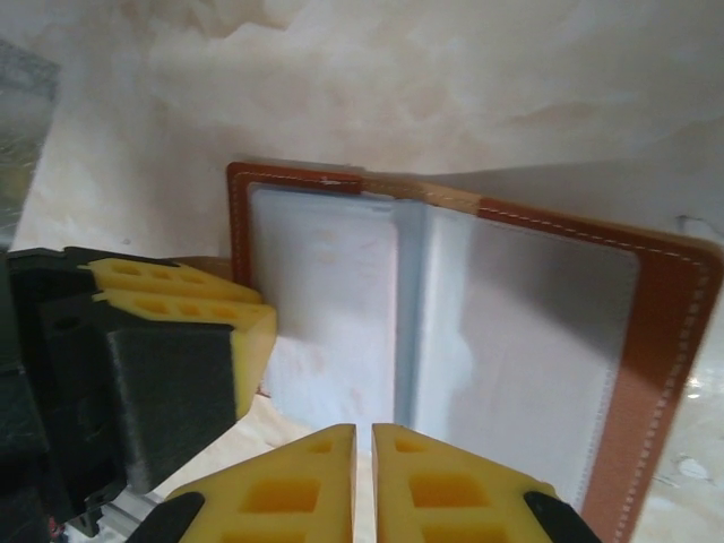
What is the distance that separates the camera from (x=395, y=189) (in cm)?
14.4

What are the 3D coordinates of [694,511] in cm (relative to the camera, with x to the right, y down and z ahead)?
(10.2, 7.2, 13.6)

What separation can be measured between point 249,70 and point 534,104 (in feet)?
0.321

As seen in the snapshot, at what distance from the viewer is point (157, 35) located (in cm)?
17.0

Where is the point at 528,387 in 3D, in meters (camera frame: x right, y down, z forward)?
(0.049, 0.033, 0.131)

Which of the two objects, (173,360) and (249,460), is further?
(173,360)

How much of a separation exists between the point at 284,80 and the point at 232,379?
101 mm

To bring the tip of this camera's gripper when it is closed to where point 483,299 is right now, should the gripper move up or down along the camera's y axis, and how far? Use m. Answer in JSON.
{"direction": "up", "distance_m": 0.028}

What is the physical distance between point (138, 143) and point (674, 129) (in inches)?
7.72

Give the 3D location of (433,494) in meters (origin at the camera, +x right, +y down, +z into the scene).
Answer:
(0.012, 0.035, 0.071)

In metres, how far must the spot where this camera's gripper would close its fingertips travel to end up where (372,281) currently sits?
0.062

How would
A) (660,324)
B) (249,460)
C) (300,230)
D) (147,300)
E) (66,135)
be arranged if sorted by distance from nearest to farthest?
(249,460)
(660,324)
(147,300)
(300,230)
(66,135)

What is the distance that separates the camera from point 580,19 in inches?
4.31

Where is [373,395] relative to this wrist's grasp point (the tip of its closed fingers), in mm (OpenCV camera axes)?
(4, 7, 66)

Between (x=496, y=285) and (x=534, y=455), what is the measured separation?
0.175 ft

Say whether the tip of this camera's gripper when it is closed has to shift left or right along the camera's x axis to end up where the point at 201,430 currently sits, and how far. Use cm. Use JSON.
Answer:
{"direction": "left", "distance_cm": 5.0}

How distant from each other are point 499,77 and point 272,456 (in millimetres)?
111

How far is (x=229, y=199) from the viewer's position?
0.176 m

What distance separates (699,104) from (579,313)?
57 mm

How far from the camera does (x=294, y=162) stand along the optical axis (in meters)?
0.161

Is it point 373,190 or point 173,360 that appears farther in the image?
point 373,190

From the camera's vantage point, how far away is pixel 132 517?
1.054 feet

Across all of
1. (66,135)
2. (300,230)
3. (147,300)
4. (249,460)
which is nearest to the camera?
(249,460)

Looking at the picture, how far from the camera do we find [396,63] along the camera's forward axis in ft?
0.437

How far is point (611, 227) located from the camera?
0.356 feet

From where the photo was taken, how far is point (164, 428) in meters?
0.127
